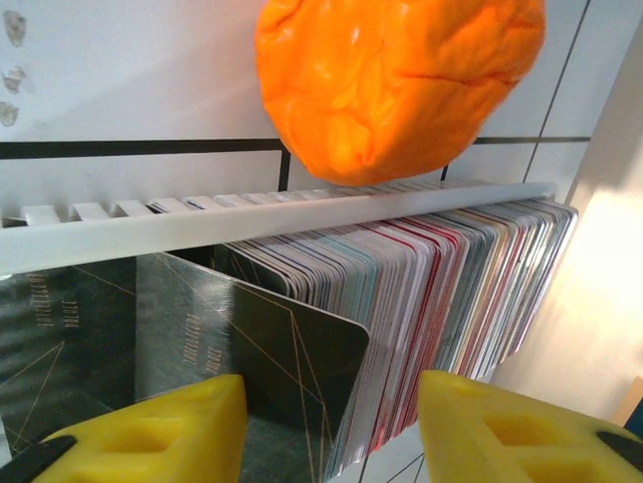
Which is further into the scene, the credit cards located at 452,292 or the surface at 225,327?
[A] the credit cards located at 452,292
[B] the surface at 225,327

[A]

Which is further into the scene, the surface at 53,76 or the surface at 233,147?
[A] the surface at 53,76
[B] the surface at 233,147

[B]

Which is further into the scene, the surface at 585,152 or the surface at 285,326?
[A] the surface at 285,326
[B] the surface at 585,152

[B]

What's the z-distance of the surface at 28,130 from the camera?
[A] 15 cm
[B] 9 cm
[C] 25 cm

[B]

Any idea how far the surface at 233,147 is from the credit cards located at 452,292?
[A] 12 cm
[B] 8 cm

[B]

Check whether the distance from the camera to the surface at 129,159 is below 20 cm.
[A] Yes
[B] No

[A]

